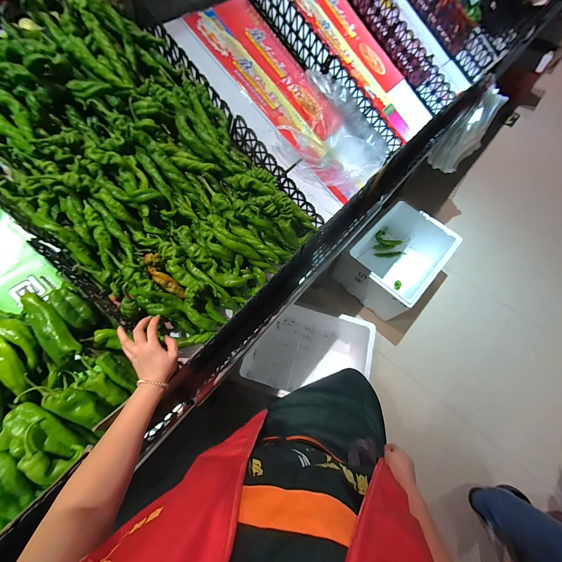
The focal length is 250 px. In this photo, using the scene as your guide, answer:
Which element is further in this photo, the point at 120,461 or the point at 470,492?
the point at 470,492

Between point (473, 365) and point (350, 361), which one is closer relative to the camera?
point (350, 361)

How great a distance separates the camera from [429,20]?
3.727 feet

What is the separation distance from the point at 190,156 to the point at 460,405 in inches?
69.73

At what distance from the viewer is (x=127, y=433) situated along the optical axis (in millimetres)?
401

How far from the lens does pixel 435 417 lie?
4.138 feet

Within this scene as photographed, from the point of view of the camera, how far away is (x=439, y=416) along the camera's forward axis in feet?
4.142

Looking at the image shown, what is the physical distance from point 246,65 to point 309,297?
3.595 ft

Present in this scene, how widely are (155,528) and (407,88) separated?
4.814ft

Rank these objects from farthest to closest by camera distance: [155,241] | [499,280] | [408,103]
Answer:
[499,280] → [408,103] → [155,241]

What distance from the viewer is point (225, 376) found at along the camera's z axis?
64.1cm

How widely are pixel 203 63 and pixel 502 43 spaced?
160.1 centimetres

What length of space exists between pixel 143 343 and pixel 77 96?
0.552m

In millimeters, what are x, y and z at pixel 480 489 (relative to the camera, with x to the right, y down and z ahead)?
(920, 961, 1128)

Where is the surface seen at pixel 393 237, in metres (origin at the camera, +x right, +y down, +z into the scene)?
(0.755, -0.294, 1.640)

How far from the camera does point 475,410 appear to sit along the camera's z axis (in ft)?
4.462

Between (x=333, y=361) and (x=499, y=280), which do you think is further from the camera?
(x=499, y=280)

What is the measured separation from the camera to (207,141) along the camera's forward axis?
1.999ft

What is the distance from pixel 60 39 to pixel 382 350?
1.619m

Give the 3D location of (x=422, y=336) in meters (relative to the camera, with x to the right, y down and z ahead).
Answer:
(0.824, 0.327, 1.431)

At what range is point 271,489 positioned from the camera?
24.8 cm

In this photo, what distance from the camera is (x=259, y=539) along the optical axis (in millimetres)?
204

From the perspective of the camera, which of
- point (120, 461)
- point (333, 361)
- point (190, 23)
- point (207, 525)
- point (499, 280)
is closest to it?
point (207, 525)
